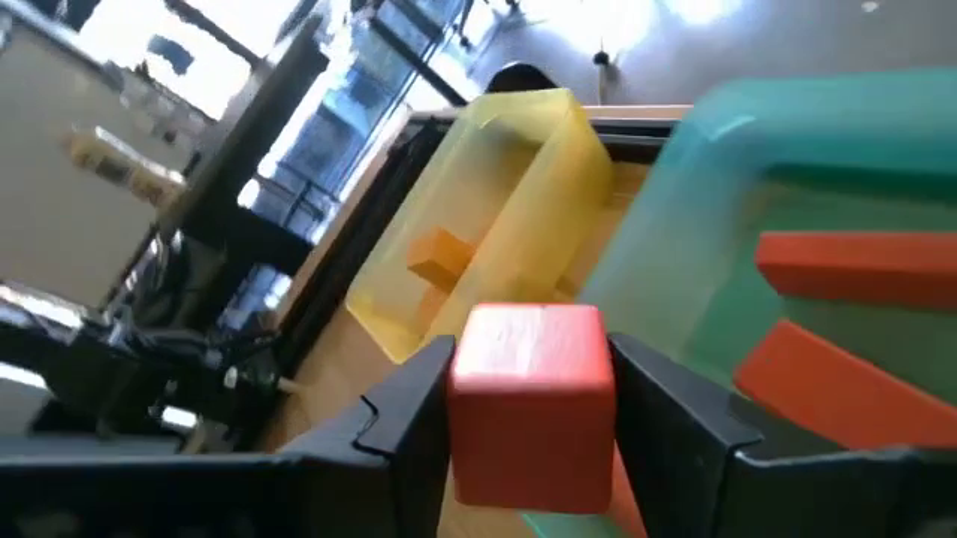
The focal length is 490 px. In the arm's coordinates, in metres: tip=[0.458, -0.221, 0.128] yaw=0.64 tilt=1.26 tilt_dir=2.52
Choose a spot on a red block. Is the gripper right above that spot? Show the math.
Red block: at (533, 396)
Where the gripper would land: (535, 353)
Offset right in the image ≈ 0.009 m
Offset up in the image ≈ -0.020 m
Image right, in the arm's axes = (cos(yaw), sin(yaw)) = (cos(0.64), sin(0.64)) = (0.802, 0.597)
Image up, in the arm's axes = (-sin(yaw), cos(yaw)) = (-0.597, 0.802)
Move = offset right × image right + offset up × image up = 0.009 × (0.802, 0.597) + (-0.020) × (-0.597, 0.802) = (0.019, -0.011) m
New position = tip + move = (0.458, -0.221) + (0.019, -0.011) = (0.477, -0.232) m
Distance to move = √(0.019² + (-0.011)²) = 0.022 m
Lined up (within 0.02 m)? 0.022 ≥ 0.02, so no
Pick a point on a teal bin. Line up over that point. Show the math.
Teal bin: at (809, 165)
Where the gripper would land: (535, 353)
Offset right in the image ≈ 0.076 m
Offset up in the image ≈ 0.123 m
Image right, in the arm's axes = (cos(yaw), sin(yaw)) = (cos(0.64), sin(0.64)) = (0.802, 0.597)
Image up, in the arm's axes = (-sin(yaw), cos(yaw)) = (-0.597, 0.802)
Move = offset right × image right + offset up × image up = 0.076 × (0.802, 0.597) + 0.123 × (-0.597, 0.802) = (-0.012, 0.144) m
New position = tip + move = (0.458, -0.221) + (-0.012, 0.144) = (0.446, -0.077) m
Distance to move = √((-0.012)² + 0.144²) = 0.144 m
Lined up before moving (within 0.02 m)? 0.144 ≥ 0.02, so no
